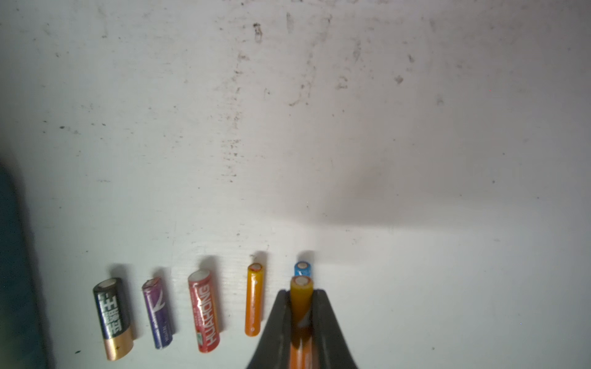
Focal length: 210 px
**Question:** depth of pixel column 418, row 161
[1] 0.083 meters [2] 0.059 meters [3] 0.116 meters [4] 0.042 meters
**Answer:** [3] 0.116 meters

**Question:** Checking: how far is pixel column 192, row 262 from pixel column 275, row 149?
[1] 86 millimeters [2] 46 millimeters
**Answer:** [1] 86 millimeters

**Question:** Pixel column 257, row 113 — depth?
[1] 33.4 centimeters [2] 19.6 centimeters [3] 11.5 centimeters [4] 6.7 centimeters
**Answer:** [3] 11.5 centimeters

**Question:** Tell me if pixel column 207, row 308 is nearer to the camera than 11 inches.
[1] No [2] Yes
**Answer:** [2] Yes

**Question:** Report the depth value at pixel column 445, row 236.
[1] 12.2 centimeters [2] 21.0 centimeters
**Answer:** [1] 12.2 centimeters

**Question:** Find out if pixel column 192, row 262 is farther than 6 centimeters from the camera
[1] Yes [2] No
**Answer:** [1] Yes

